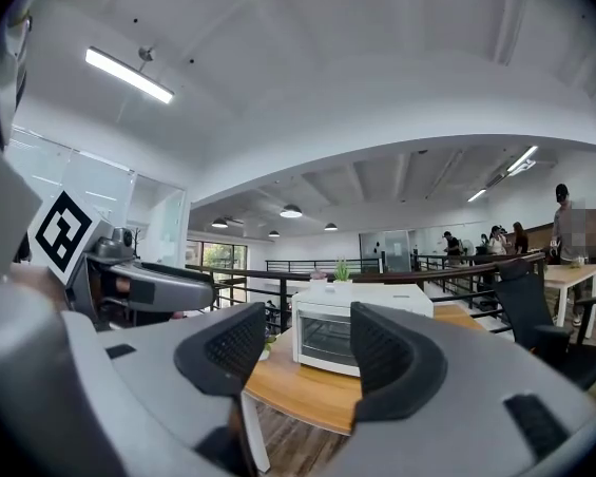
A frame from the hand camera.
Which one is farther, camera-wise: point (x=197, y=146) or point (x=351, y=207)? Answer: Point (x=351, y=207).
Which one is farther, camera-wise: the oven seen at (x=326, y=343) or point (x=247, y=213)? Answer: Point (x=247, y=213).
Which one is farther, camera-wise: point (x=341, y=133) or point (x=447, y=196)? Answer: Point (x=447, y=196).
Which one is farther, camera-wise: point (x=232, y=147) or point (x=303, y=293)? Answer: Point (x=232, y=147).
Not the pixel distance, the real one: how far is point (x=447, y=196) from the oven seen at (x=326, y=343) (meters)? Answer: 6.57 metres.
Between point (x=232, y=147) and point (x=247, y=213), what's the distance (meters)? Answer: 3.70 metres.
